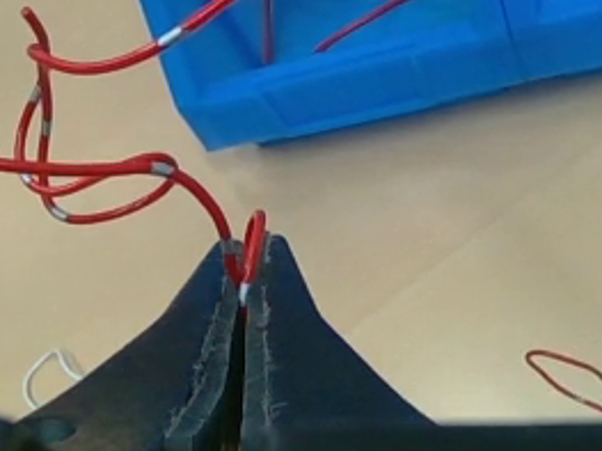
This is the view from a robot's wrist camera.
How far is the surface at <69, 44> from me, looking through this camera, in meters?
about 0.584 meters
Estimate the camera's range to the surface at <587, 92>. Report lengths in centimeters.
about 39.1 centimeters
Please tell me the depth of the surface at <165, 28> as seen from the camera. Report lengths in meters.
about 0.411 meters
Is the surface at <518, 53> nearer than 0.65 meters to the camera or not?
yes
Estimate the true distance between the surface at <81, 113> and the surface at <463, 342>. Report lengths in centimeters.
about 28.9 centimeters
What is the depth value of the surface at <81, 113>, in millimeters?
about 533 millimeters
